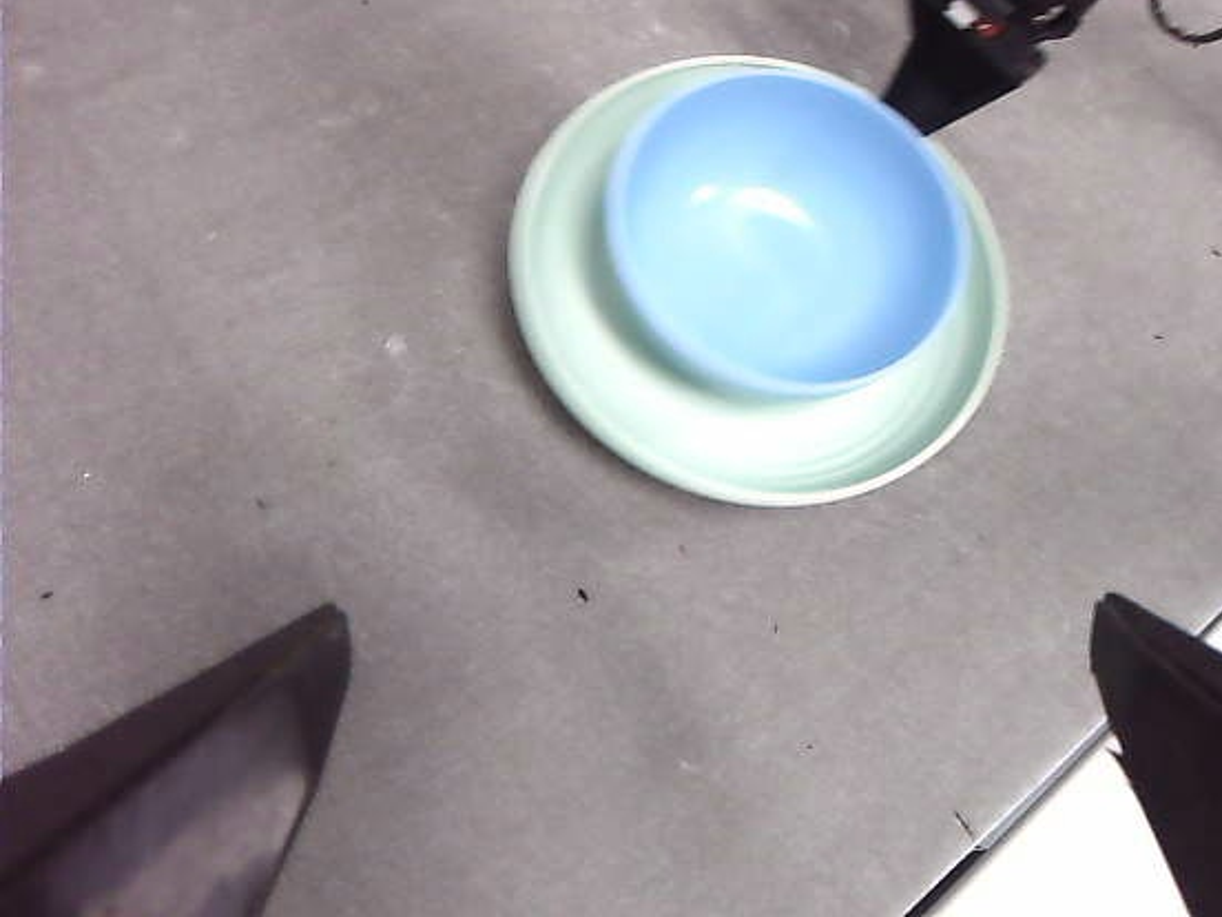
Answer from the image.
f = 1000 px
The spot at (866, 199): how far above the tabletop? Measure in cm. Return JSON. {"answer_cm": 4.4}
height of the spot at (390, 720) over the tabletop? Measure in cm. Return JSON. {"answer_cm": 0.0}
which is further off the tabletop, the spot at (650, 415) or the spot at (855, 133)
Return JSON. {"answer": "spot at (855, 133)"}
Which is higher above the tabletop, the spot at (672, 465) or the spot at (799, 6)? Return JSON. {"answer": "spot at (672, 465)"}
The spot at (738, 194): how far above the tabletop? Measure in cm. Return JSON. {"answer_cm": 3.0}
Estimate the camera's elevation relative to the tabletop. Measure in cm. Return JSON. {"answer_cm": 36.1}
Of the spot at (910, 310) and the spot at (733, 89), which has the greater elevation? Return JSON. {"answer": "spot at (733, 89)"}
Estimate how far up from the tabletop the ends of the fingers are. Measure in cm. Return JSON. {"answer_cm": 24.4}
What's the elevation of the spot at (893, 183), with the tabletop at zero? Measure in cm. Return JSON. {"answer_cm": 5.5}
